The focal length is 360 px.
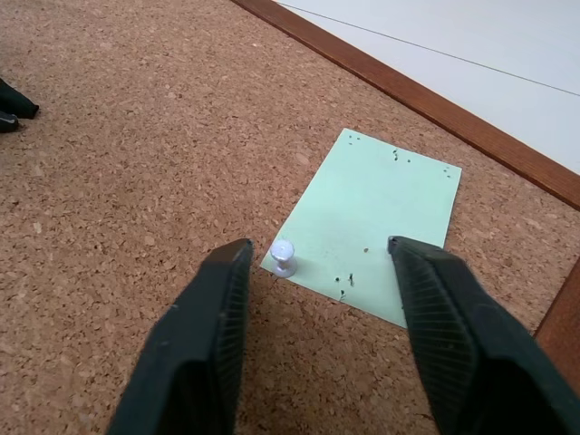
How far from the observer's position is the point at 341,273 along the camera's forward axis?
4.28 inches

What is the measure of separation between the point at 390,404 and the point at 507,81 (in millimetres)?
194

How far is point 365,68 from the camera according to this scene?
175 mm

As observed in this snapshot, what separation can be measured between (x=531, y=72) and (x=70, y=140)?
9.61 inches

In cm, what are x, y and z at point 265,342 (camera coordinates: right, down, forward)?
(-0.5, 3.3, 9.5)

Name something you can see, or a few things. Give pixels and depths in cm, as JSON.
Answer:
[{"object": "pale green note", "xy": [372, 227], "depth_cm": 12.0}]

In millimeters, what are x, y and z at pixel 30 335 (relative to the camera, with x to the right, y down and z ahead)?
(-66, 31, 91)

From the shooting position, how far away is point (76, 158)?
0.418ft

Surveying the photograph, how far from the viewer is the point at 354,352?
95 mm

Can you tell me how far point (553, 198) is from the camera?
0.136 m

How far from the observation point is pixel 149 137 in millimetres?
136

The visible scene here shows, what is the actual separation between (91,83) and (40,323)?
0.107 m

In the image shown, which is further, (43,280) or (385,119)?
(385,119)

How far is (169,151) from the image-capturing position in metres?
0.133

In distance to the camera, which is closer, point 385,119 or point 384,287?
point 384,287

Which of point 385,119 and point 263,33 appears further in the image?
point 263,33

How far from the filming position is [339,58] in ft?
0.585
